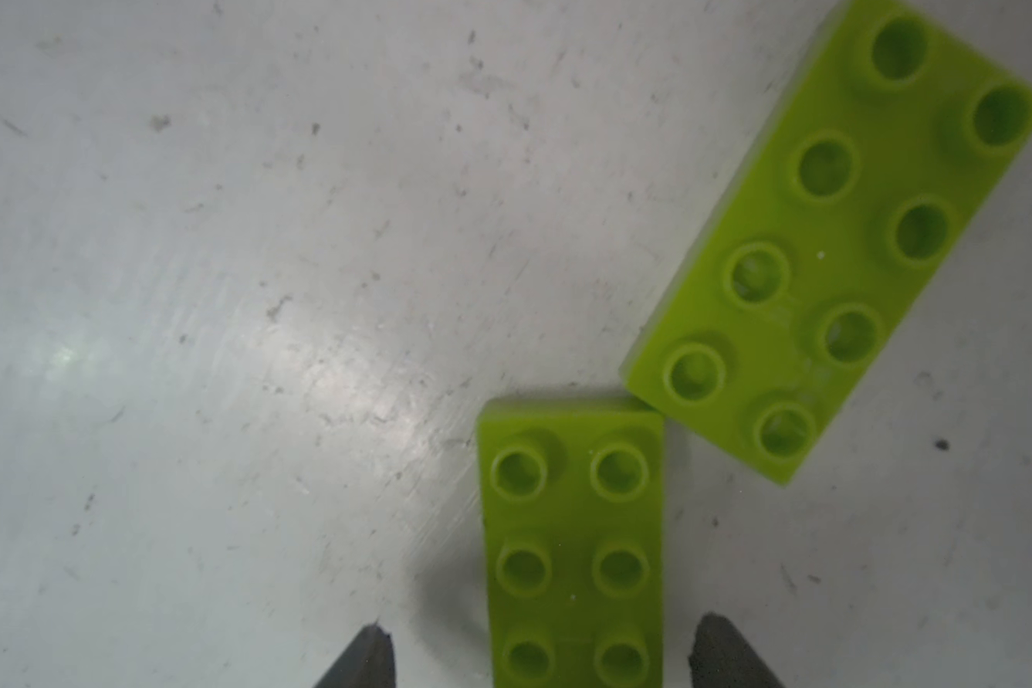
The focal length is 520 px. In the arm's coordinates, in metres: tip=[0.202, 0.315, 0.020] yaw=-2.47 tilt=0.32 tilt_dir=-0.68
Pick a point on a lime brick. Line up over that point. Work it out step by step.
Lime brick: pixel (573, 581)
Where the gripper would land: (513, 640)
Gap right in the image ≈ 0.010 m
Gap up in the image ≈ 0.015 m
Image right, in the arm's axes = (cos(yaw), sin(yaw)) = (cos(-2.47), sin(-2.47)) = (-0.783, -0.622)
Image up, in the arm's axes = (-sin(yaw), cos(yaw)) = (0.622, -0.783)
Move = gap right × image right + gap up × image up = 0.010 × (-0.783, -0.622) + 0.015 × (0.622, -0.783) = (0.001, -0.018) m
New position = tip + move = (0.202, 0.315) + (0.001, -0.018) = (0.203, 0.297) m
Distance to move = √(0.001² + (-0.018)²) = 0.018 m
Lined up already (within 0.02 m)? 0.018 < 0.02, so yes
